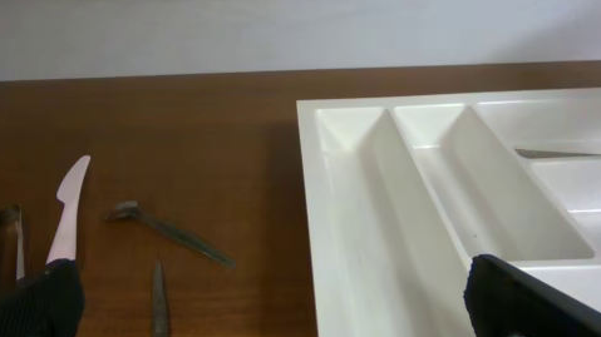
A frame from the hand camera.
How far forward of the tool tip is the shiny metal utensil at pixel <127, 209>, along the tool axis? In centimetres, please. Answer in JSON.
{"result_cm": 22.5}
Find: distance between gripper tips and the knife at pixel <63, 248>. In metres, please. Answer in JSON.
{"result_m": 0.294}
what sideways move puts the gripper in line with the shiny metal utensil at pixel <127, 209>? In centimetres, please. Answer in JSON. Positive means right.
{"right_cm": -13.4}
